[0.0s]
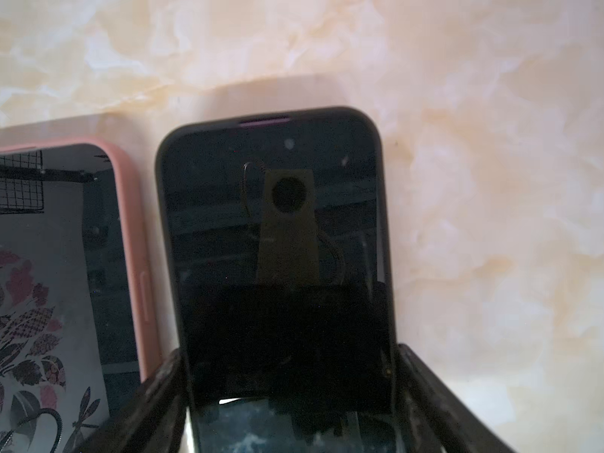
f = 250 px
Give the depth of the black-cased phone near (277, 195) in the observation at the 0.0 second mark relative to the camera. 3.4 inches
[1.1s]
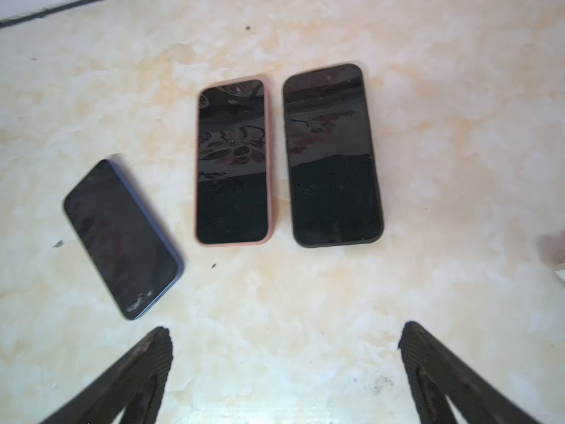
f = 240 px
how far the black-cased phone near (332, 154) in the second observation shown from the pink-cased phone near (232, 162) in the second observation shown 3.6 inches
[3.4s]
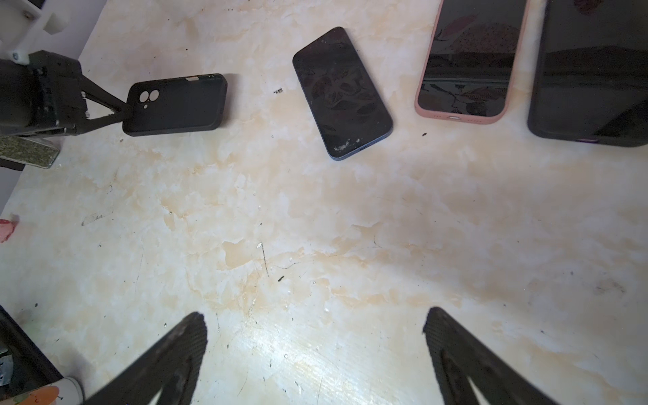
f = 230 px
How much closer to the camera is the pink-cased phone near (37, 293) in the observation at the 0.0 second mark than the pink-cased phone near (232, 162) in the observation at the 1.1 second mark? 5.1 inches
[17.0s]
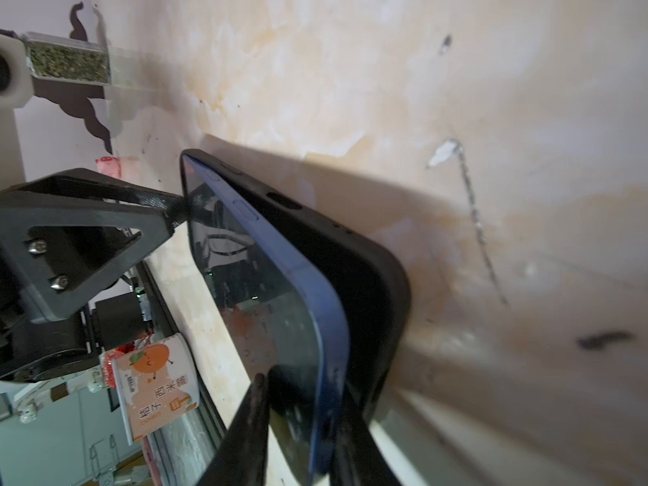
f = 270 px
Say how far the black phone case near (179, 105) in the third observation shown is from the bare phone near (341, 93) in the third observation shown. 8.6 inches
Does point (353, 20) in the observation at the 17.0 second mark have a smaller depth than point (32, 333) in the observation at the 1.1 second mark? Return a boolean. true
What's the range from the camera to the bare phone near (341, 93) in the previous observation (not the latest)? 9.8 inches
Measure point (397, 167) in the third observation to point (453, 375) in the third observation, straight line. 6.4 inches
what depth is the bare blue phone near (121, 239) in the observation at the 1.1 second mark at 9.2 inches
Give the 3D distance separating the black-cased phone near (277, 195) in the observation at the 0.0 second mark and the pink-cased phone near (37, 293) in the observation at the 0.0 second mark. 3.6 inches
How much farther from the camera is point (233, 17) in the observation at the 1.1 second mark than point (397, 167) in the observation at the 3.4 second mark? 1.4 inches
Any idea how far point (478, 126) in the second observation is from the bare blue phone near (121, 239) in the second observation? 13.0 inches
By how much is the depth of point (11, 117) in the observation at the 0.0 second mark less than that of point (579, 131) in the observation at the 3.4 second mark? 3.1 inches
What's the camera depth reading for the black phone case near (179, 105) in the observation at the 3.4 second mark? 12.0 inches
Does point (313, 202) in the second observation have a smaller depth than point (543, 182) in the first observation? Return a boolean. false
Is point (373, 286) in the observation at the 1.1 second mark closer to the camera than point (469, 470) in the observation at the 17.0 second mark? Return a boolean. false
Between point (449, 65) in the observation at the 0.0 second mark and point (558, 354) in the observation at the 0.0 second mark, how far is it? 4.5 inches
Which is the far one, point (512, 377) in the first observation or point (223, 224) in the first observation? point (512, 377) in the first observation
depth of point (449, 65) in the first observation 3.9 inches
